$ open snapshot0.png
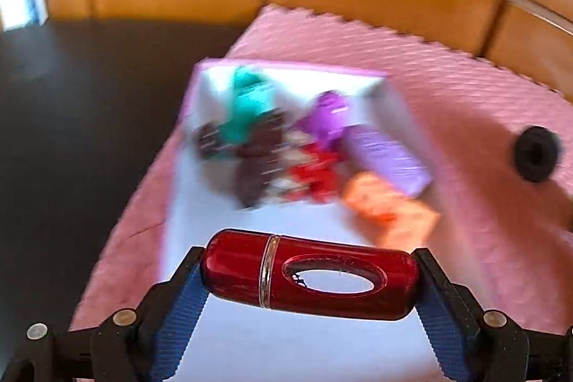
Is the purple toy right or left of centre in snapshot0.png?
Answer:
right
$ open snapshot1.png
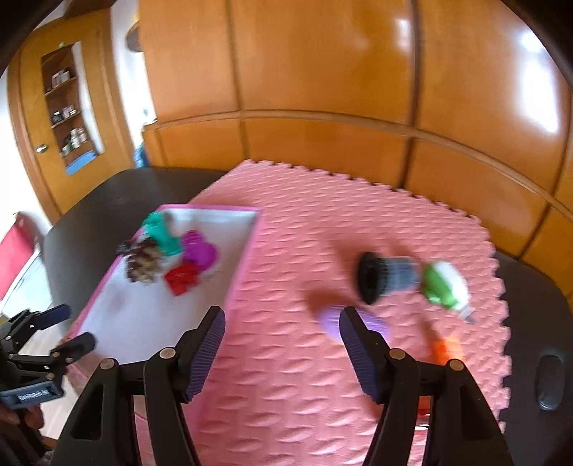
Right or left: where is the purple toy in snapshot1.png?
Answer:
left
